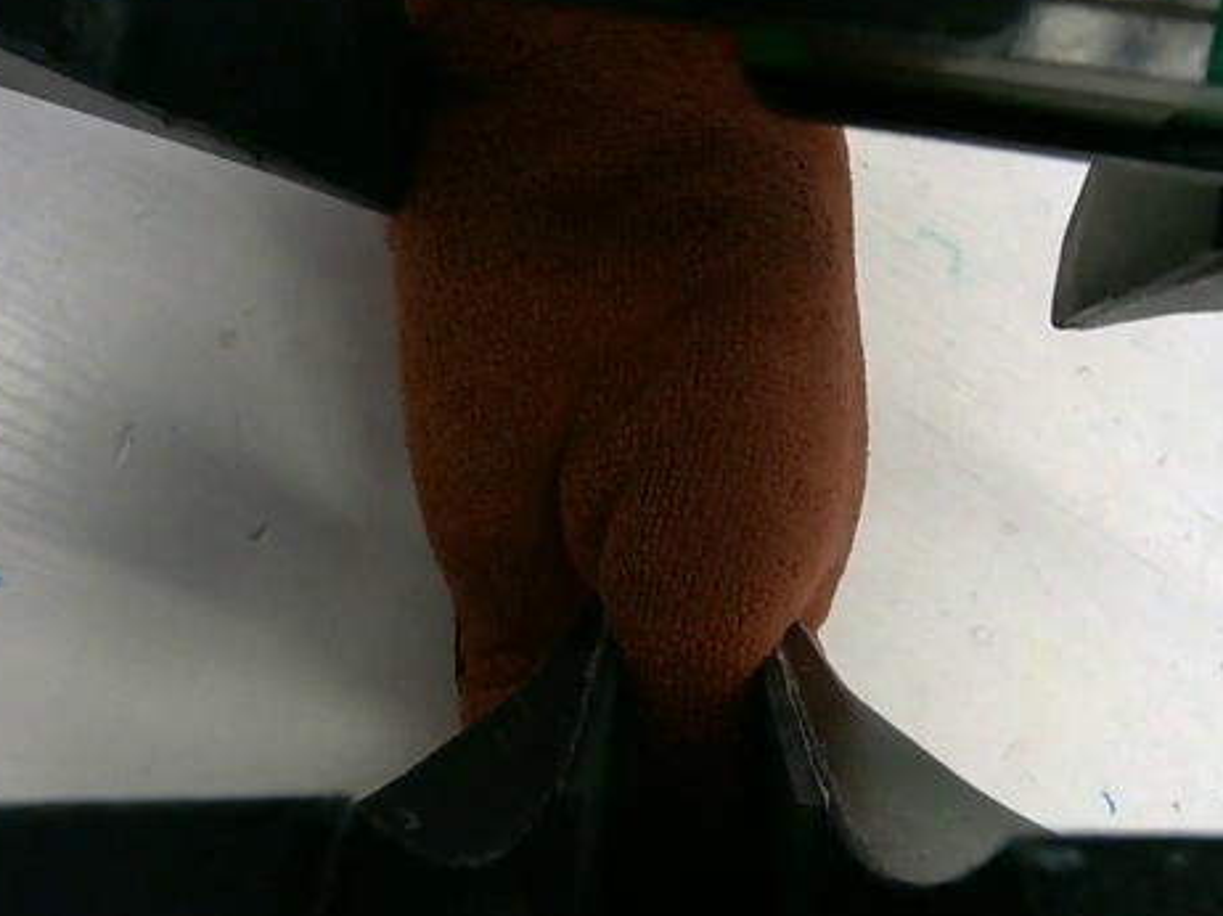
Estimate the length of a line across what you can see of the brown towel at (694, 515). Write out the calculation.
True span ≈ 5.7 cm
Edges: (430, 534), (858, 504)
Span in pixels = sqrt((858 - 430)^2 + (534 - 504)^2) = 429 px
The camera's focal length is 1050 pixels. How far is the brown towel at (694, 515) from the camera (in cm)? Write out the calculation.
Distance from the camera = focal length * true span / span in pixels = 1050 * 5.7 / 429 = 14.0 cm
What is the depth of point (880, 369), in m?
0.220
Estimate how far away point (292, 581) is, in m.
0.163
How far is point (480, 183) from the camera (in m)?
0.134
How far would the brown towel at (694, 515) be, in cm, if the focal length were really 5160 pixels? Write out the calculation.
Distance from the camera = focal length * true span / span in pixels = 5160 * 5.7 / 429 = 68.6 cm
